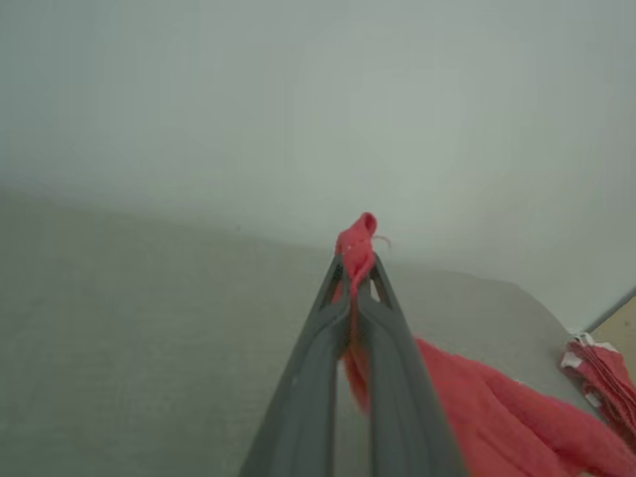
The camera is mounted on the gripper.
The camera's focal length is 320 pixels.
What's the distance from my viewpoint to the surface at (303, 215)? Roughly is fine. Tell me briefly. From the lens, the surface at (303, 215) is about 55 cm away.
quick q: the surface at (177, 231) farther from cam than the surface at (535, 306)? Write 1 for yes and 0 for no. 0
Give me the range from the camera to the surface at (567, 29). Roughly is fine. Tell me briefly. The surface at (567, 29) lies at roughly 45 cm from the camera.
